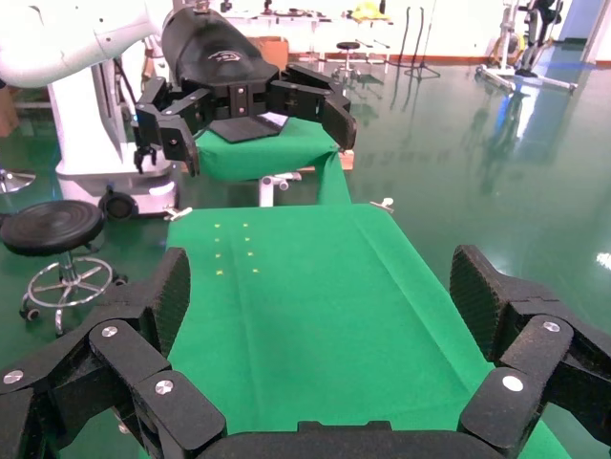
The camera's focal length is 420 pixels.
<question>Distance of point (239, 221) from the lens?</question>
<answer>roughly 103.0 cm</answer>
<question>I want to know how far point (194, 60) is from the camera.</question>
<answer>roughly 30.7 cm</answer>
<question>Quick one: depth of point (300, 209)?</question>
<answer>roughly 107.9 cm</answer>
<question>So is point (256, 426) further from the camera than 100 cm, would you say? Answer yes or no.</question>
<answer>no</answer>
